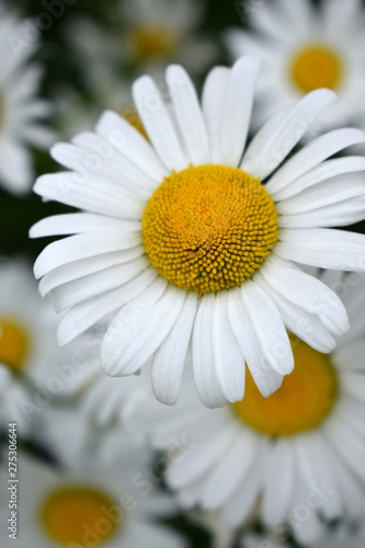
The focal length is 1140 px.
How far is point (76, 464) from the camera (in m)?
0.207
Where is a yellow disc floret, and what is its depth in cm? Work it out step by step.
Location: (209, 227)
Endpoints: (146, 249), (274, 205)
Size in the image = sqrt((274 - 146)^2 + (249 - 205)^2) = 135 px
Real size ≈ 2.0 cm
Distance = focal length * real size / size in the image = 1140 * 2.0 / 135 = 16.9 cm
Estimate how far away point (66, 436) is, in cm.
20.6
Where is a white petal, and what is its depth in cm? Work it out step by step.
Location: (173, 354)
Endpoints: (161, 402), (192, 292)
Size in the image = sqrt((192 - 161)^2 + (402 - 292)^2) = 114 px
Real size ≈ 1.7 cm
Distance = focal length * real size / size in the image = 1140 * 1.7 / 114 = 17.0 cm
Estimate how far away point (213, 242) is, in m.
0.170
